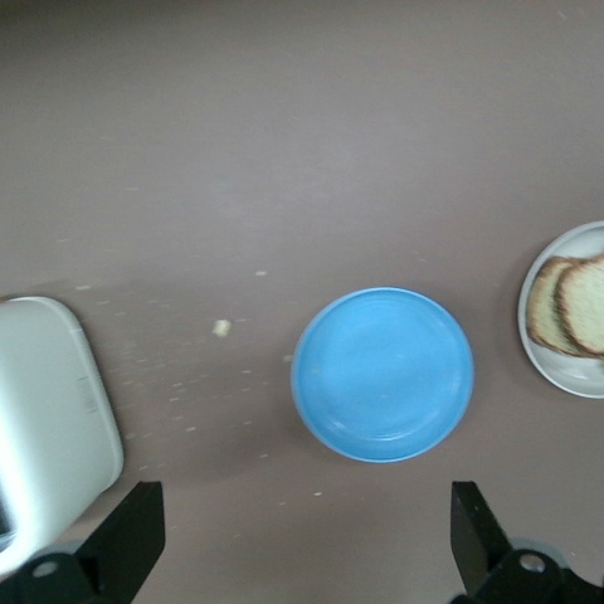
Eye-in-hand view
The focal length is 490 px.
Q1. What's the lateral misalignment of the white rounded toaster at (x=27, y=441) relative to the jaws? Give it in cm. A rough figure will do. Reply in plain English.
A1. For the white rounded toaster at (x=27, y=441): 25 cm to the left.

Q2. How far is the blue plate at (x=381, y=370) displaced sideways from the gripper fingers? Give it in cm. A rough figure will do. Tell me briefly.
A2. 6 cm to the right or so.

Q3. Estimate how much forward motion is left before the fingertips draw level with the white rounded toaster at (x=27, y=441). Give it in cm. A rough figure will do. Tell me briefly.
A3. Approx. 23 cm.

